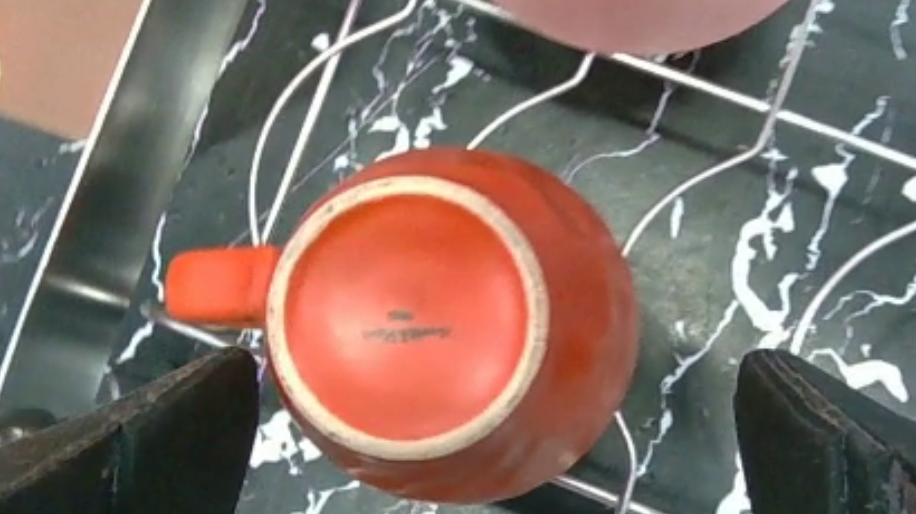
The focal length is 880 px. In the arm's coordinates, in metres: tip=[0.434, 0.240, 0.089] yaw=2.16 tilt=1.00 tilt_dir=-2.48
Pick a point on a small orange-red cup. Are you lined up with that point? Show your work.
Small orange-red cup: pixel (445, 311)
Going straight down, the gripper lands at: (496, 364)
Gap right in the picture: about -0.003 m
Gap up in the picture: about 0.007 m
Picture right, in the arm's axes = (cos(yaw), sin(yaw)) = (cos(2.16), sin(2.16)) = (-0.556, 0.831)
Picture up, in the arm's axes = (-sin(yaw), cos(yaw)) = (-0.831, -0.556)
Move = gap right * picture right + gap up * picture up = -0.003 * (-0.556, 0.831) + 0.007 * (-0.831, -0.556) = (-0.004, -0.006) m
Goal = tip + move = (0.434, 0.240) + (-0.004, -0.006) = (0.430, 0.234) m
Length of the move = sqrt((-0.004)^2 + (-0.006)^2) = 0.007 m
Lined up (within 0.02 m)? 0.007 < 0.02, so yes
